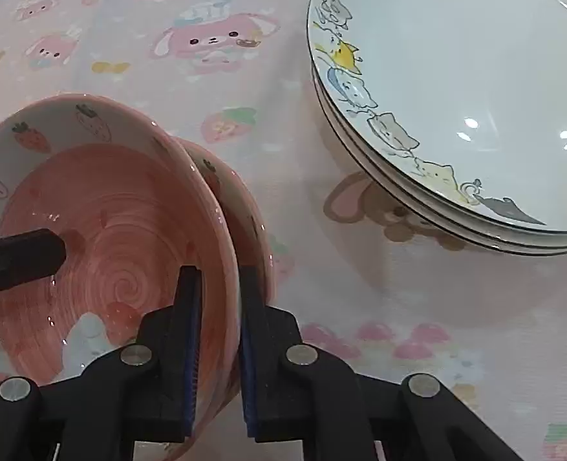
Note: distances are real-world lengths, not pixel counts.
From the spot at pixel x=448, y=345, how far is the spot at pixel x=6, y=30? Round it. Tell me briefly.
Looks like 20 in.
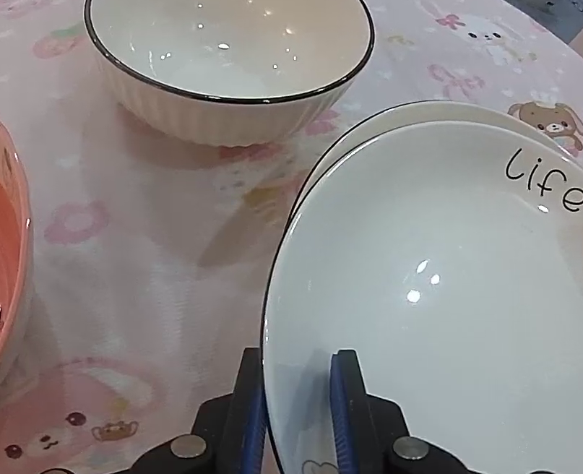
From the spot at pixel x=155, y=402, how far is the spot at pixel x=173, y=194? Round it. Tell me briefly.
Looks like 3 in.
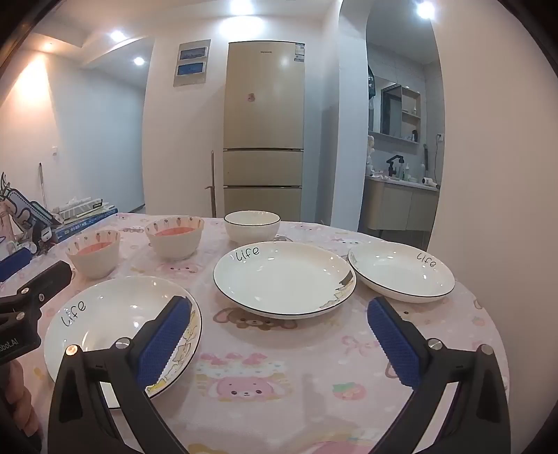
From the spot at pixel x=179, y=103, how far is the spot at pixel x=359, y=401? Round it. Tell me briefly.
Looks like 84 in.
